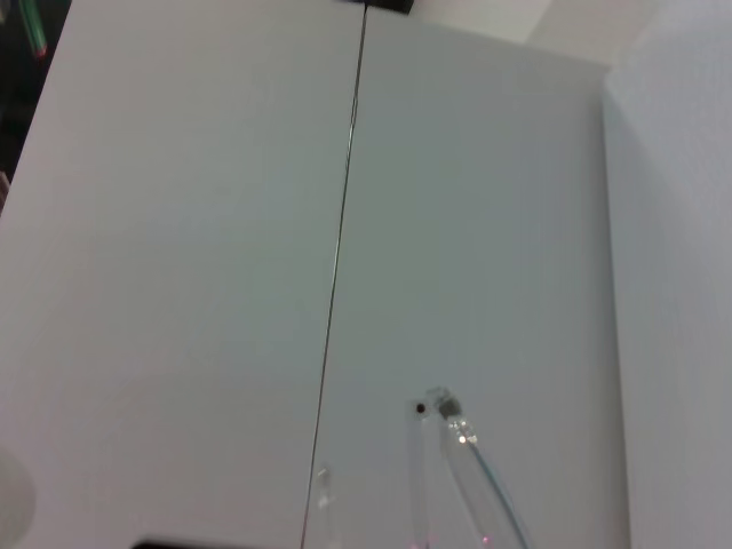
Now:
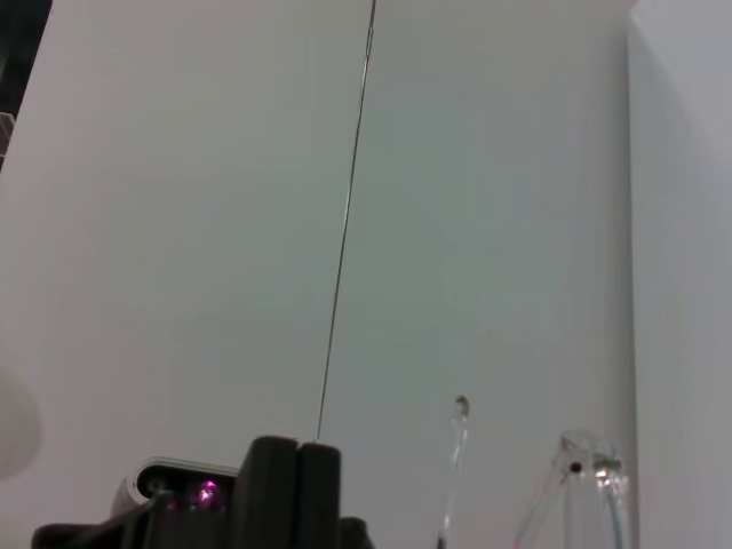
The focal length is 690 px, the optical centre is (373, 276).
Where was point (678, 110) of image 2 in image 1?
[653, 175]
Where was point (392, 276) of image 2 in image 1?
[378, 338]
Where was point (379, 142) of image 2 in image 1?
[364, 206]
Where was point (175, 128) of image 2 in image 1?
[165, 195]
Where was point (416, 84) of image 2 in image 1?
[400, 150]
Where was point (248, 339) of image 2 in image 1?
[235, 403]
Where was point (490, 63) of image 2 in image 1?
[471, 130]
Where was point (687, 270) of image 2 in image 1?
[667, 331]
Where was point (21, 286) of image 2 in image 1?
[8, 353]
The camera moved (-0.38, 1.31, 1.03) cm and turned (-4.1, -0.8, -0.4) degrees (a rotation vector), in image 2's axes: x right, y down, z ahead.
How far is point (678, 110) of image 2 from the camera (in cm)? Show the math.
Same point in image 1: (653, 175)
Lens distortion: small
Corrected for the turn = (653, 175) rotated by (4.1, 0.8, 0.4) degrees = (669, 125)
Parallax in y = 125 - 110 = 15 px
Pixels from centre = 125 - 276 = -151 px
Depth = (focal length * move down - pixels from centre * move ahead) / parallax = (690 * 1.31 - (-151) * 1.03) / 15 = (903.9 - (-155.53)) / 15 = 1059.43 / 15 = 70.6 cm
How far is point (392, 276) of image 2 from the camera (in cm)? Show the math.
Same point in image 1: (378, 338)
Lens distortion: small
Corrected for the turn = (378, 338) rotated by (4.1, 0.8, 0.4) degrees = (387, 289)
Parallax in y = 289 - 276 = 13 px
Pixels from centre = 289 - 276 = 13 px
Depth = (focal length * move down - pixels from centre * move ahead) / parallax = (690 * 1.31 - 13 * 1.03) / 13 = (903.9 - 13.39) / 13 = 890.51 / 13 = 68.5 cm
